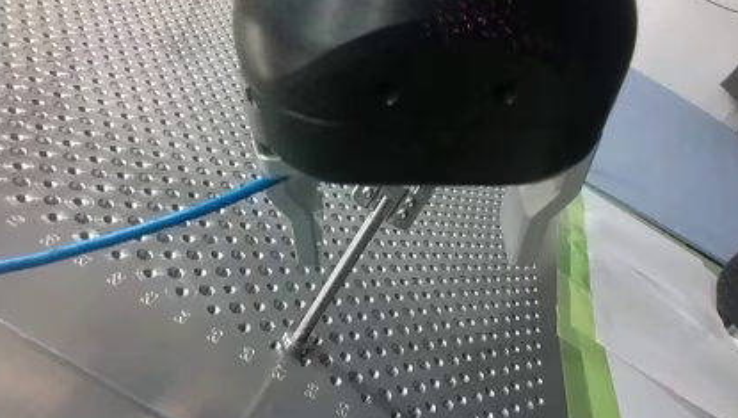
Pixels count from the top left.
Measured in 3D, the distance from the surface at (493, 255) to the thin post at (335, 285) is 27 cm.
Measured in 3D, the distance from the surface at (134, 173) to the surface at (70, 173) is 4 cm.
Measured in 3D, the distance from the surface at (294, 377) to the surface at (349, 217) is 18 cm.
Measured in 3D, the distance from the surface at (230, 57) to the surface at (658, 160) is 82 cm.
